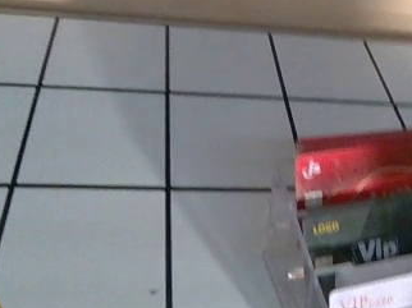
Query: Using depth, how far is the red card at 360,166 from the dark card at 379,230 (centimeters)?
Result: 3.7 cm.
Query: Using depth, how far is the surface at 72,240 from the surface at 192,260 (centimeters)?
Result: 7.3 cm.
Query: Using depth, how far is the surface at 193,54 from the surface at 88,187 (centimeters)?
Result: 17.3 cm.
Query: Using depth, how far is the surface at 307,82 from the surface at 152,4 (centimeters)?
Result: 17.7 cm.
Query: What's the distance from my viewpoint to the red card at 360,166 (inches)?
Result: 11.2 in.
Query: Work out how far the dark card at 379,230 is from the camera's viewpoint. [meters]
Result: 0.276 m.
